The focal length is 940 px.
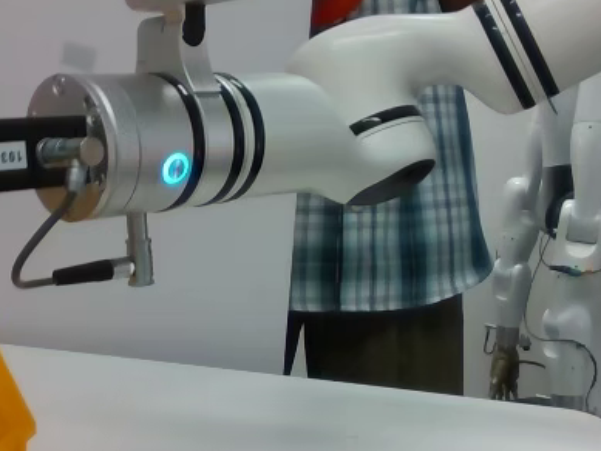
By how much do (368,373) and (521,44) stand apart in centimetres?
68.5

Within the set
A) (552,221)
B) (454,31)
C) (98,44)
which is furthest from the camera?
(552,221)

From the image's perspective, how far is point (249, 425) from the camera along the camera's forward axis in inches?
25.82

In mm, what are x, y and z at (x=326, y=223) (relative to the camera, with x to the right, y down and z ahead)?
(31, -3, 1122)

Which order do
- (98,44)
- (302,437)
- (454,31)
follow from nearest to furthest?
(454,31) < (302,437) < (98,44)

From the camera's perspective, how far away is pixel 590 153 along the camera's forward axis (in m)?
1.88

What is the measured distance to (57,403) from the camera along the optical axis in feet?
2.19

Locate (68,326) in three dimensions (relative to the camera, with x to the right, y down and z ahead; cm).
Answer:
(-21.1, 9.2, 84.2)

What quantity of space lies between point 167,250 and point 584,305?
143.7cm

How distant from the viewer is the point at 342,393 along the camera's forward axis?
0.76 meters

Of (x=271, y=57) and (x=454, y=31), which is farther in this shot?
(x=271, y=57)

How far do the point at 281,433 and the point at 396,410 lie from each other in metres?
0.12

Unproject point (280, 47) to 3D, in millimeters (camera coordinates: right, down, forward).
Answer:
(-18, -153, 815)

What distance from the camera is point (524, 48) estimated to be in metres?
0.51

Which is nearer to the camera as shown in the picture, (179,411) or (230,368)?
(179,411)

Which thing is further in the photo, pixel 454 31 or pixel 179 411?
pixel 179 411

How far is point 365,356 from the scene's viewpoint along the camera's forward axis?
1.13m

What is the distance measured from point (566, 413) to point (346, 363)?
0.41 m

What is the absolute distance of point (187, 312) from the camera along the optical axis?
84.5 cm

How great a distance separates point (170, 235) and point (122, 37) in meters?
0.18

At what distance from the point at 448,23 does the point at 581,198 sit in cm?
145.6

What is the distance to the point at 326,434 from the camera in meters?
0.65

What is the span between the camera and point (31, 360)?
2.530ft
